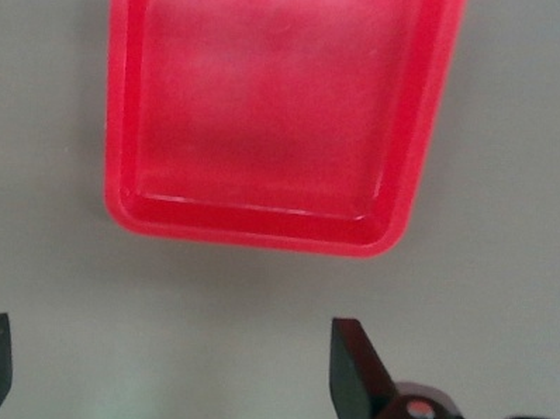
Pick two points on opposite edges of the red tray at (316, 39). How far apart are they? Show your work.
Real span: about 26.3 cm
Edges: (110, 18), (449, 53)
Span in the image = sqrt((449 - 110)^2 + (53 - 18)^2) = 341 px
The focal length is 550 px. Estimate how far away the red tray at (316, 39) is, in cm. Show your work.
Depth = focal length * real span / span in the image = 550 * 26.3 / 341 = 42.4 cm
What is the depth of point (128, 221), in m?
0.480
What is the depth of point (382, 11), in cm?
43.7
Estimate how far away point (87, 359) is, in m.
0.578
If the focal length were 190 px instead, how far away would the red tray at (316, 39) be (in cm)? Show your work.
Depth = focal length * real span / span in the image = 190 * 26.3 / 341 = 14.7 cm
